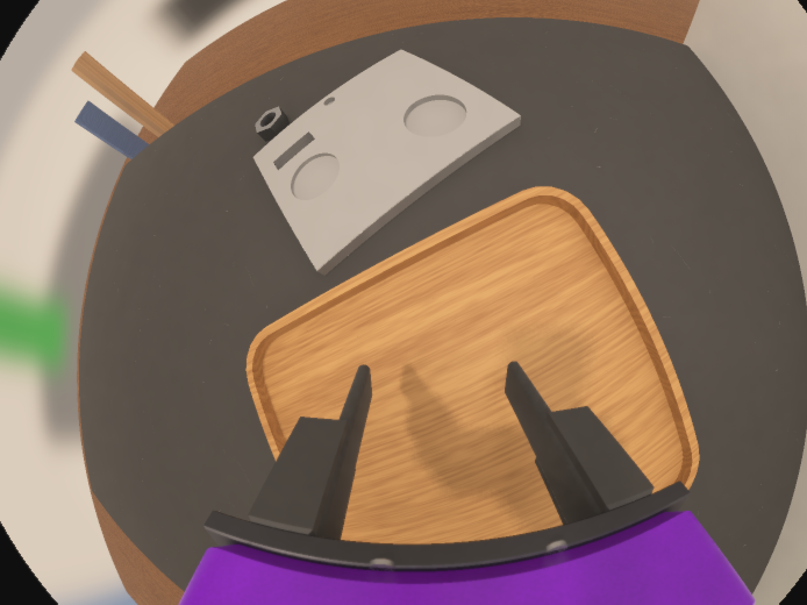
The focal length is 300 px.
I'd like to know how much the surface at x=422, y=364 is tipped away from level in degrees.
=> 0 deg
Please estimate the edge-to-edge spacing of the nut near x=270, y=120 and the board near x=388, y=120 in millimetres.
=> 12 mm
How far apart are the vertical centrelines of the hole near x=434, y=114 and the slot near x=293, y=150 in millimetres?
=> 126 mm
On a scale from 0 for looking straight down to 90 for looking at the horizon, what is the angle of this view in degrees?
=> 19 deg
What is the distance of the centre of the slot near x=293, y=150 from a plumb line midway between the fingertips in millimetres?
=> 224 mm
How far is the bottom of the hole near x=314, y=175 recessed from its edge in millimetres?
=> 4 mm
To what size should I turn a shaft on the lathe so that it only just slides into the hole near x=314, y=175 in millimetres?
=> 45 mm
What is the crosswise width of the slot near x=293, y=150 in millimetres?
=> 16 mm
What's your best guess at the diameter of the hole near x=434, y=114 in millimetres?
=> 50 mm
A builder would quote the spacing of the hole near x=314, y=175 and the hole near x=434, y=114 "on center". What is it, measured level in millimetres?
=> 106 mm
